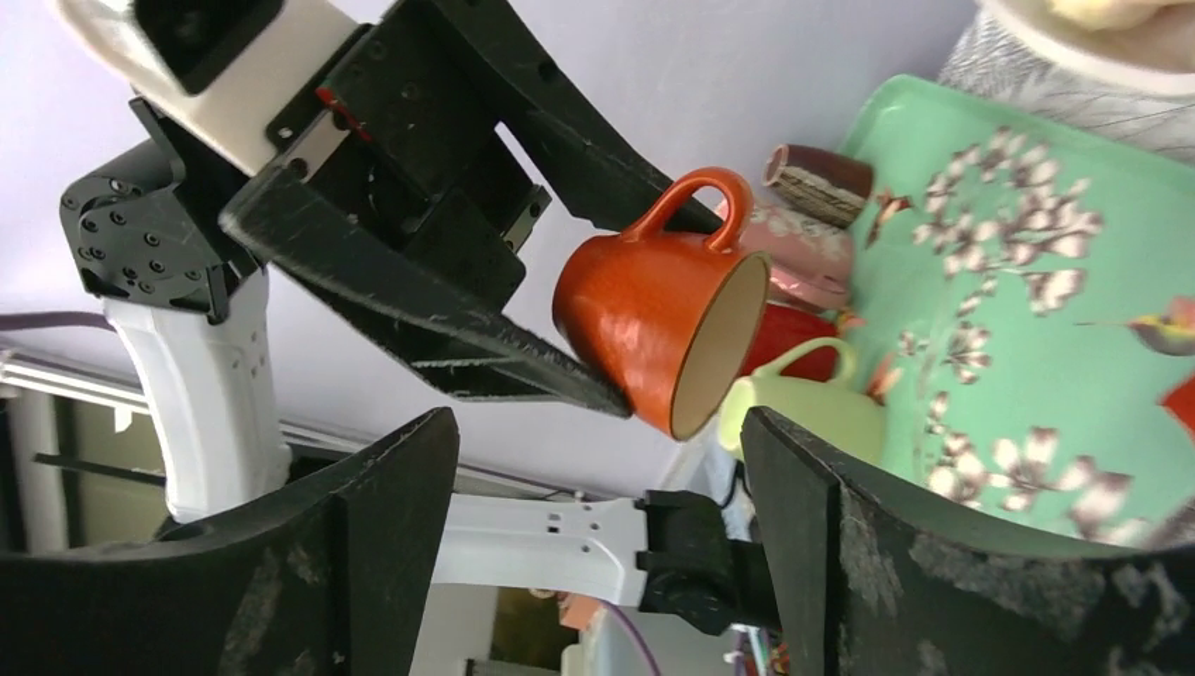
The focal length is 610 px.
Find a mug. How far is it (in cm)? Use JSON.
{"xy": [661, 292], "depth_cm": 16.9}
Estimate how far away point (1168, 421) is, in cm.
27.4
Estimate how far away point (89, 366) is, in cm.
71.6
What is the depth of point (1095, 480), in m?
0.295
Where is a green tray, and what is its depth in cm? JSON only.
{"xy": [1022, 280], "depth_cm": 37.1}
